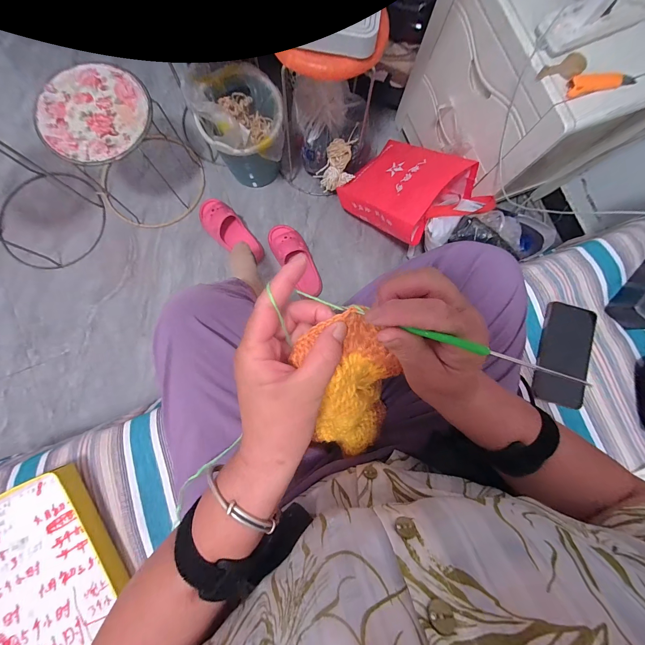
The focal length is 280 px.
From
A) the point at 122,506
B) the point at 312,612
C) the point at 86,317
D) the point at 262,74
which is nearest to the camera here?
the point at 312,612

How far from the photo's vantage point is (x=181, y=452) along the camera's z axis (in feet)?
1.086

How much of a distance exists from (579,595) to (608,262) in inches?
22.44

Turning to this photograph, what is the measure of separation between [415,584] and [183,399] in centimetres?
27.8

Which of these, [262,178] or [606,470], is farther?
[262,178]

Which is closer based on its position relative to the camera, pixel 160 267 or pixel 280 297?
pixel 280 297

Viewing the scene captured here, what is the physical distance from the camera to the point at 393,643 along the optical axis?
4.97 inches

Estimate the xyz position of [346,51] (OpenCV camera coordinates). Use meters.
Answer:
(0.055, -0.629, 0.650)

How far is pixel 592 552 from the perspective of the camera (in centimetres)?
15.7

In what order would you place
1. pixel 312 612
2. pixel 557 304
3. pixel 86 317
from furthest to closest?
pixel 86 317
pixel 557 304
pixel 312 612

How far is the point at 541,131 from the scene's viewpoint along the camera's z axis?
63.9cm

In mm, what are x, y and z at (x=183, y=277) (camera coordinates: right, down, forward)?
(-499, -160, 1006)

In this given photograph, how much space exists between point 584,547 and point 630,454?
0.476m

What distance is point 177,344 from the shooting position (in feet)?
1.073

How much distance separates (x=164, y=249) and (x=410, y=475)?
1087 mm

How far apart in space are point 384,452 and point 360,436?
0.044 meters

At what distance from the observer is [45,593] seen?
15.77 inches

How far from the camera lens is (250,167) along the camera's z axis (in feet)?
3.482

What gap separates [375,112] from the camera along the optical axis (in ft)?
3.802

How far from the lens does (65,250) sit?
3.398 feet

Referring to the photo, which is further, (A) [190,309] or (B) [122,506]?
(B) [122,506]

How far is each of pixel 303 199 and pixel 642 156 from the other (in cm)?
108.6

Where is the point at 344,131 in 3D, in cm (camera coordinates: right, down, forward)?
(7.9, -68.4, 100.2)
